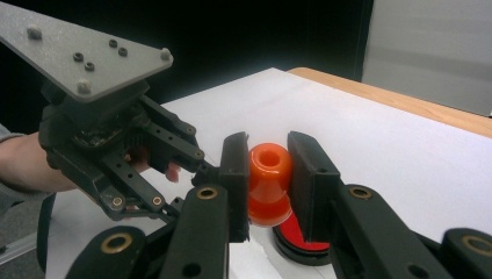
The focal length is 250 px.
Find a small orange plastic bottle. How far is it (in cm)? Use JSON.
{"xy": [268, 184], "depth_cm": 9.1}
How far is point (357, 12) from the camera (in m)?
1.203
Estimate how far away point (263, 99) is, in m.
0.490
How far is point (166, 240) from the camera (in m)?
0.065
